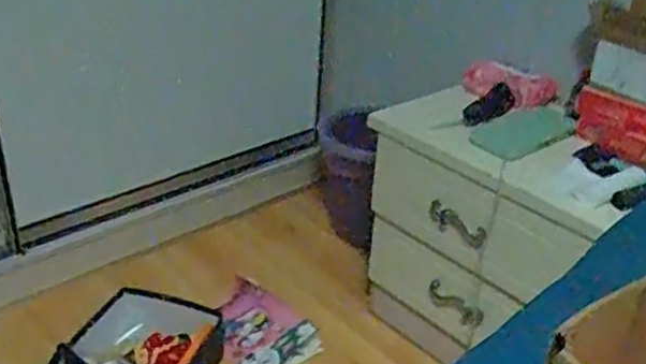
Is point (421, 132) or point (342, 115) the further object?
point (342, 115)

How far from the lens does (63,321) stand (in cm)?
146.5

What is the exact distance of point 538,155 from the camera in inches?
47.62

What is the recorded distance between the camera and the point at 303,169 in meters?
1.857

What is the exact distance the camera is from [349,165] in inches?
74.01

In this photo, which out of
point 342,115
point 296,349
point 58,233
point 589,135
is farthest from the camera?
point 342,115

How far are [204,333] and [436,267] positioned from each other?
0.444 m

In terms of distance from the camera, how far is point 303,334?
141.8cm

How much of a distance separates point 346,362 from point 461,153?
47.6 cm

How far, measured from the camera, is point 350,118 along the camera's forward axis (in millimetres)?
1823

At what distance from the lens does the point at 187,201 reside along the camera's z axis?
1.688 meters

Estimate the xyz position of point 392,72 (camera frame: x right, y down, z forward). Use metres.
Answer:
(0.162, -0.257, 1.691)

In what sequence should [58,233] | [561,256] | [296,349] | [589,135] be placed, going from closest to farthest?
[561,256]
[589,135]
[296,349]
[58,233]

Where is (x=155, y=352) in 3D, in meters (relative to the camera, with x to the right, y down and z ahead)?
(-0.311, 0.316, 1.332)

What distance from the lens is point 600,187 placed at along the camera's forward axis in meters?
1.123

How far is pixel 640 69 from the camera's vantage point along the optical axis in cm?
122.4

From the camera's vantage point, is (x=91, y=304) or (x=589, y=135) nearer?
(x=589, y=135)

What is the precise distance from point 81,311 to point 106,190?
25.6 centimetres

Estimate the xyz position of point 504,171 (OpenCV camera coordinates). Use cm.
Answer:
(29.1, -1.7, 115.6)

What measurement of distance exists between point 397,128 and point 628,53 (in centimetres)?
40.8

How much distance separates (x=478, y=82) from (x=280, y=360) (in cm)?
65.7

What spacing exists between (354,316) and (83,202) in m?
0.625

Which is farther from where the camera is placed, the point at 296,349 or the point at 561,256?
the point at 296,349
